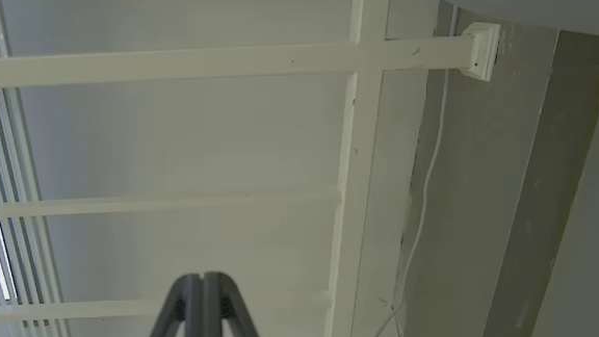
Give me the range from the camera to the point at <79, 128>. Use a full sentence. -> Relative to the camera, the point at <79, 128> sits at a depth of 36.5 inches.
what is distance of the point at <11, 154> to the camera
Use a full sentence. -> The estimated depth of the point at <11, 154> from the camera is 32.2 inches.
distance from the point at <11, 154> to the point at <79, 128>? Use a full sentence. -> The direct distance between the point at <11, 154> and the point at <79, 128> works out to 5.7 inches.
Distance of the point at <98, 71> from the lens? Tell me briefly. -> The depth of the point at <98, 71> is 26.8 inches.
